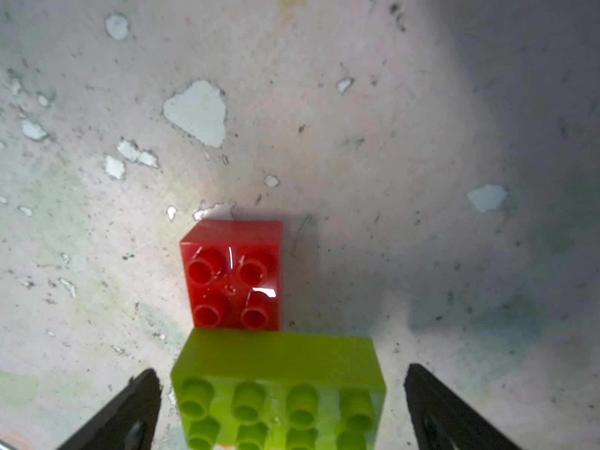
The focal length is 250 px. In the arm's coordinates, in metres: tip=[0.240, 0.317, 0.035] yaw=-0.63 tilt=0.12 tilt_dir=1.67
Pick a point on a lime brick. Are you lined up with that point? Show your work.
Lime brick: at (278, 389)
Where the gripper would land: (277, 376)
Gap right in the picture ≈ 0.001 m
Gap up in the picture ≈ 0.012 m (measured in the arm's xy plane; from this camera angle, the point appears below the landing spot)
Picture right, in the arm's axes = (cos(yaw), sin(yaw)) = (cos(-0.63), sin(-0.63)) = (0.808, -0.589)
Picture up, in the arm's axes = (-sin(yaw), cos(yaw)) = (0.589, 0.808)
Move = gap right × picture right + gap up × picture up = 0.001 × (0.808, -0.589) + 0.012 × (0.589, 0.808) = (0.008, 0.009) m
Target = tip + move = (0.240, 0.317) + (0.008, 0.009) = (0.248, 0.326) m
Distance to move = √(0.008² + 0.009²) = 0.012 m
Lined up (within 0.02 m)? 0.012 < 0.02, so yes
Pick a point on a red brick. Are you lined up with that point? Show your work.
Red brick: at (234, 276)
Where the gripper would land: (277, 376)
Gap right in the picture ≈ -0.015 m
Gap up in the picture ≈ 0.039 m
Picture right, in the arm's axes = (cos(yaw), sin(yaw)) = (cos(-0.63), sin(-0.63)) = (0.808, -0.589)
Picture up, in the arm's axes = (-sin(yaw), cos(yaw)) = (0.589, 0.808)
Move = gap right × picture right + gap up × picture up = -0.015 × (0.808, -0.589) + 0.039 × (0.589, 0.808) = (0.011, 0.040) m
Target = tip + move = (0.240, 0.317) + (0.011, 0.040) = (0.251, 0.357) m
Distance to move = √(0.011² + 0.040²) = 0.041 m
Lined up (within 0.02 m)? 0.041 ≥ 0.02, so no
